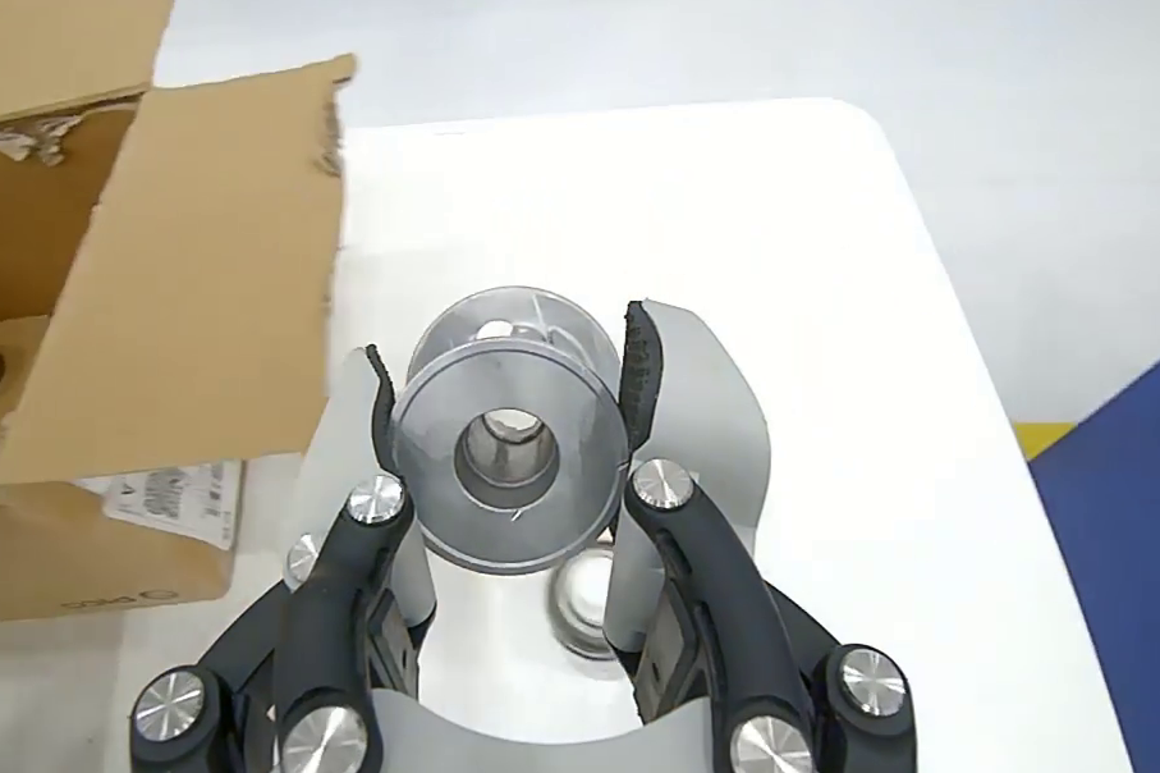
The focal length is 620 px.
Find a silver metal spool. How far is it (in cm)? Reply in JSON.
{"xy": [508, 428], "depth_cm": 12.0}
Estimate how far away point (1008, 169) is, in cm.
137.0
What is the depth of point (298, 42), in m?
1.916
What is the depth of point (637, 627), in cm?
9.3
